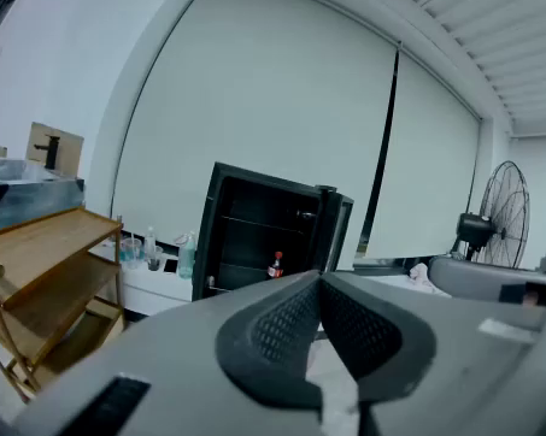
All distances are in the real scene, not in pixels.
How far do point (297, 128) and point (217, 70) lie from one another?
64.7 cm

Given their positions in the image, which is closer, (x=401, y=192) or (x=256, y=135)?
(x=256, y=135)

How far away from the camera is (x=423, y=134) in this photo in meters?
1.196

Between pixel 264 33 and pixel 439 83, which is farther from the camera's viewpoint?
pixel 439 83

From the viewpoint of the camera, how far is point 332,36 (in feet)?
3.032

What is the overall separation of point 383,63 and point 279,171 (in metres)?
1.347

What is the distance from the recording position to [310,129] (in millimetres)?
1083

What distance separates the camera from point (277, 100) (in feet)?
3.335

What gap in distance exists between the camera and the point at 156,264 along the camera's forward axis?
3.378ft

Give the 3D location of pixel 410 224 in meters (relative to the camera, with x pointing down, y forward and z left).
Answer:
(0.106, 1.358, -1.216)

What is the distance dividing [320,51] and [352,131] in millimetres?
672

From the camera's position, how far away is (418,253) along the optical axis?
57.46 inches

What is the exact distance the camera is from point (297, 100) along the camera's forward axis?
3.373 feet

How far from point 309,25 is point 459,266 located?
1676 mm

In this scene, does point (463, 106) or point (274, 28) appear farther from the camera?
point (463, 106)

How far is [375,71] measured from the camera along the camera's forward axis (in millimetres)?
1019

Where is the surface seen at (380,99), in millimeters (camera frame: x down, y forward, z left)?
(-936, 1079, -830)
